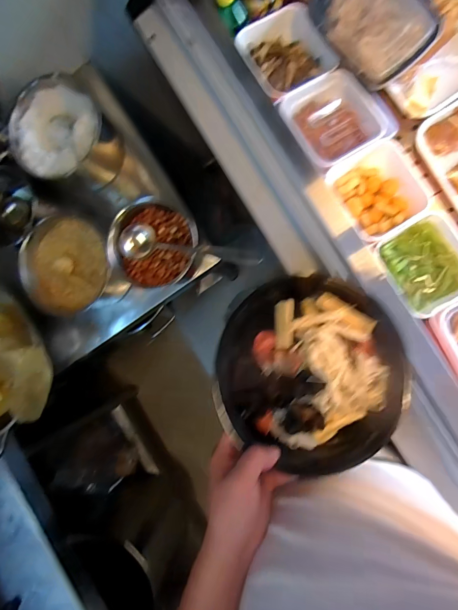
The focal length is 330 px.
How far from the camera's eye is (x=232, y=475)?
1.195ft

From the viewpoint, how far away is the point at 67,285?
0.643 metres

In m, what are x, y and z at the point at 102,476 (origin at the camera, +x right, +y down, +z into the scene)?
(-0.515, 0.700, 1.367)

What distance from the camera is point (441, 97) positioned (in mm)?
638

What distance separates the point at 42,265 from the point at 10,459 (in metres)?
0.492

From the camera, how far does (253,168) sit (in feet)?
1.713

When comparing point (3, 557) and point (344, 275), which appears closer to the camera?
point (344, 275)

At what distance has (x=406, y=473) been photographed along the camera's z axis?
18.29 inches

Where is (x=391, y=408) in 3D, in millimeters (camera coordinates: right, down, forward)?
(194, 124, 398)

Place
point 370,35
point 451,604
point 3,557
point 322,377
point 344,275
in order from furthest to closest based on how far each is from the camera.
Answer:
point 3,557 > point 370,35 > point 344,275 > point 322,377 > point 451,604

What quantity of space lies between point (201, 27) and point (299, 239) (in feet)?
1.247

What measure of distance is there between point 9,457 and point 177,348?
34.14 inches

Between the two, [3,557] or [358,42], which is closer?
[358,42]

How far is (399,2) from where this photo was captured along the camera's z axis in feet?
1.821

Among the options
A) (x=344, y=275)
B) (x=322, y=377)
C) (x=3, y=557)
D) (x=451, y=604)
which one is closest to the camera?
(x=451, y=604)

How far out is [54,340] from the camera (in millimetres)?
734

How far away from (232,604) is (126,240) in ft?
1.738

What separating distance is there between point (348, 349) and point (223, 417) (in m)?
0.175

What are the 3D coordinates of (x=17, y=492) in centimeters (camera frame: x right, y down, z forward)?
(-48.3, 42.9, 76.2)

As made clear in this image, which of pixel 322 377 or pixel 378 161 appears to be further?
pixel 378 161

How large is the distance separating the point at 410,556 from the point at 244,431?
190mm

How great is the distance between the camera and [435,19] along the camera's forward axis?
0.541 m

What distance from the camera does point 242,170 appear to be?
523 millimetres
